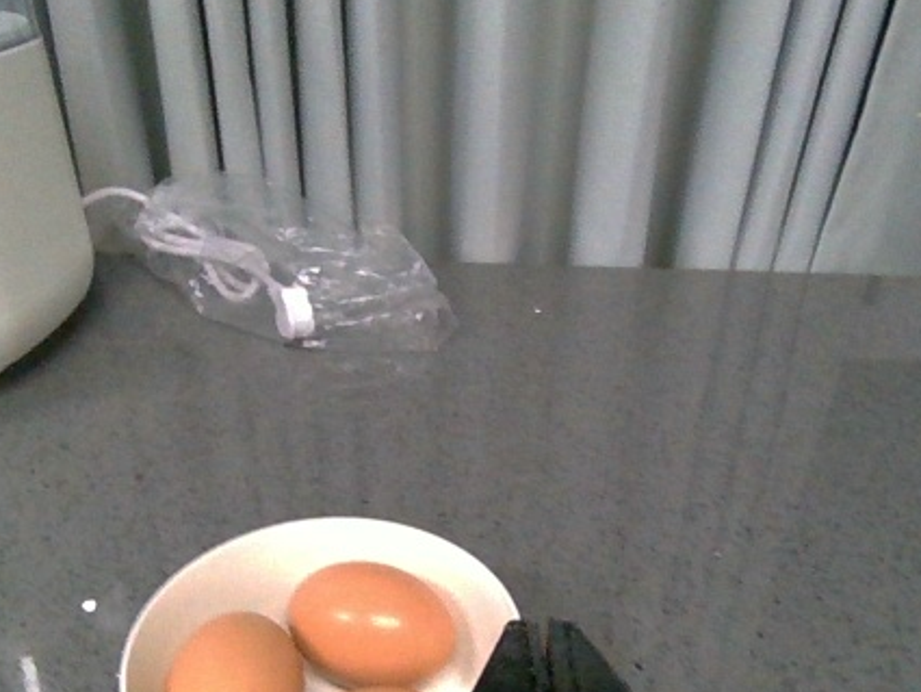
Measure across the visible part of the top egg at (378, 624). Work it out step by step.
Physical span: about 5.4 cm
Opposite edges: (289, 624), (453, 624)
Span in the image = 453 - 289 = 164 px
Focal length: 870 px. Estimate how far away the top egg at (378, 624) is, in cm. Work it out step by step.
Depth = focal length * physical span / span in the image = 870 * 5.4 / 164 = 28.6 cm
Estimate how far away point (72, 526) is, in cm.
37.3
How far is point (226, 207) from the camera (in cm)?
56.1
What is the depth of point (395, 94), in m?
0.592
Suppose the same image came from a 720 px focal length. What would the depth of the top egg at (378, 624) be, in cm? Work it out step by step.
Depth = focal length * physical span / span in the image = 720 * 5.4 / 164 = 23.7 cm
